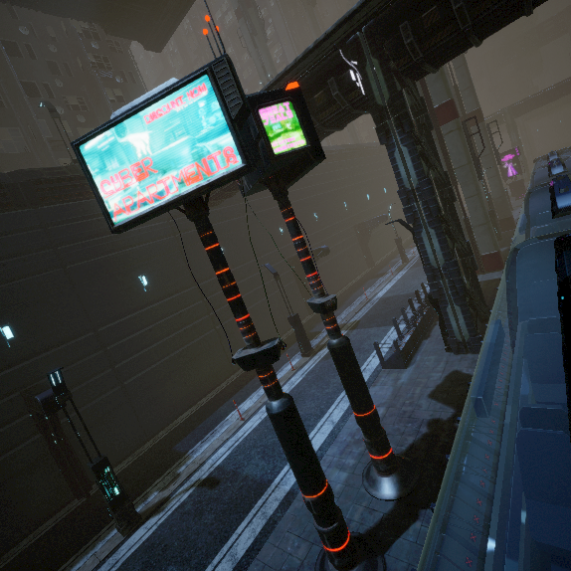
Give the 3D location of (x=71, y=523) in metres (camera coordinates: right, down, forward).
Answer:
(-7.79, 8.63, 11.39)

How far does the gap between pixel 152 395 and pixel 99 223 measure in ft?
29.5

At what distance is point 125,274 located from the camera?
16.1 m

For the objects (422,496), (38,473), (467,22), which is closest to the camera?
(422,496)

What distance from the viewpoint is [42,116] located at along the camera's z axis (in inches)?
906

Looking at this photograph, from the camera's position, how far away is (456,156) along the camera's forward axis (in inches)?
730

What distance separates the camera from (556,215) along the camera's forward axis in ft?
23.5

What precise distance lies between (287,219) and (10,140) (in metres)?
27.2

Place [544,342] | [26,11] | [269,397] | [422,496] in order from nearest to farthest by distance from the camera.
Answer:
1. [544,342]
2. [269,397]
3. [422,496]
4. [26,11]

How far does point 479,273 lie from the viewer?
66.7ft

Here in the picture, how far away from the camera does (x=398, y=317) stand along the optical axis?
18.4 metres

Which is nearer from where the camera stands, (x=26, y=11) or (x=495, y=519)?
(x=495, y=519)

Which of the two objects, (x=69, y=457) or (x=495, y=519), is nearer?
(x=495, y=519)

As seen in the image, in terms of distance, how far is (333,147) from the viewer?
120ft

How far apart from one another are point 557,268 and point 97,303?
1642 cm

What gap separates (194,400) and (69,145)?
21863mm

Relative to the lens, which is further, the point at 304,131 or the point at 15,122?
the point at 15,122

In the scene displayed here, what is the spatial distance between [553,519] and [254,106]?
6.68 metres

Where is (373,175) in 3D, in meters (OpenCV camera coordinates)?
(11.08, -13.95, 40.52)

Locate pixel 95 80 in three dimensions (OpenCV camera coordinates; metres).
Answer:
(-16.29, -17.65, 26.53)

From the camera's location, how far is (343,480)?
879cm

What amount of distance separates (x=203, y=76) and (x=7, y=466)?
15.0 meters

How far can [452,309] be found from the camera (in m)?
12.1
